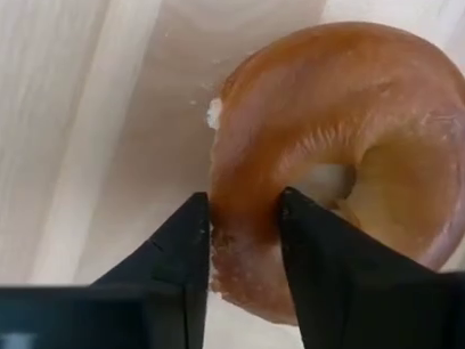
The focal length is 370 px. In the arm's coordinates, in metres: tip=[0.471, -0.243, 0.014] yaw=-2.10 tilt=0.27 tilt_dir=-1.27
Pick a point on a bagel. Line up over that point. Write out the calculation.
Bagel: pixel (349, 162)
Spot straight below the gripper: (233, 212)
Gap right in the picture ≈ 0.033 m
Gap up in the picture ≈ 0.015 m
Picture right, in the arm's axes = (cos(yaw), sin(yaw)) = (cos(-2.10), sin(-2.10)) = (-0.505, -0.863)
Picture up, in the arm's axes = (-sin(yaw), cos(yaw)) = (0.863, -0.505)
Move = gap right × picture right + gap up × picture up = 0.033 × (-0.505, -0.863) + 0.015 × (0.863, -0.505) = (-0.004, -0.036) m
New position = tip + move = (0.471, -0.243) + (-0.004, -0.036) = (0.467, -0.279) m
Length of the move = √((-0.004)² + (-0.036)²) = 0.036 m
Already lined up (within 0.02 m)? 0.036 ≥ 0.02, so no
